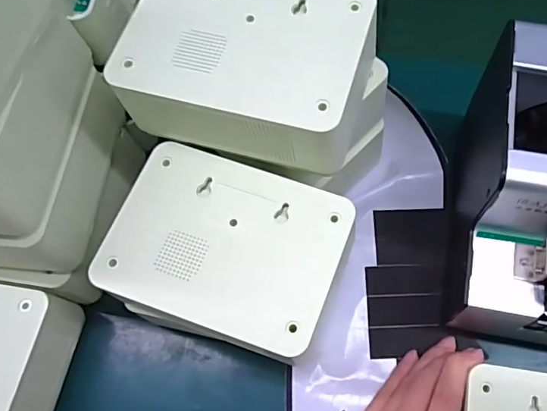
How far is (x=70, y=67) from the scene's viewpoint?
32.9 centimetres

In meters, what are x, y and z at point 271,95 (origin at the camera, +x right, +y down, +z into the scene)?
(0.000, -0.060, 0.270)

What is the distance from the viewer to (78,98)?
34.1 cm

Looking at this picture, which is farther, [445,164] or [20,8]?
[445,164]

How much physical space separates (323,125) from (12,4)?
17.2cm

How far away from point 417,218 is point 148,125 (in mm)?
225

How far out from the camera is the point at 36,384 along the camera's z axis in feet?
1.146

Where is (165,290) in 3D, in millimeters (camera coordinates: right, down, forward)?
(-62, 50, 292)

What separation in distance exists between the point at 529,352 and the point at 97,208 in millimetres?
346

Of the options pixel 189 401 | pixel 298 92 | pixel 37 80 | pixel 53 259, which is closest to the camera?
pixel 298 92

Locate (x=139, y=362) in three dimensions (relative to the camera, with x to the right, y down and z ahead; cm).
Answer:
(-10.2, 12.2, 38.9)

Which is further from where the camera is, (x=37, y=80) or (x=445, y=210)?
(x=445, y=210)

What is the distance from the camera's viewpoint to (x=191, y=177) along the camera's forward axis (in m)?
0.317

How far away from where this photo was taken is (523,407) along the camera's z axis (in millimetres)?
291

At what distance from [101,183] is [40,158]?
70 mm

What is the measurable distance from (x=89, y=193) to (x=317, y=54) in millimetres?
192

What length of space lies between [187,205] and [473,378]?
21.6 cm

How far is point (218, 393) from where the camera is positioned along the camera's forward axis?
1.213 feet

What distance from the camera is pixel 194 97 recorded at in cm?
27.1

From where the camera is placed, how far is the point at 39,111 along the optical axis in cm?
30.3

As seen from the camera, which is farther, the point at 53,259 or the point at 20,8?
the point at 53,259

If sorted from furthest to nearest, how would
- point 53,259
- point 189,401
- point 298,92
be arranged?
point 189,401 → point 53,259 → point 298,92

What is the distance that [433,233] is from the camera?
39.4 centimetres
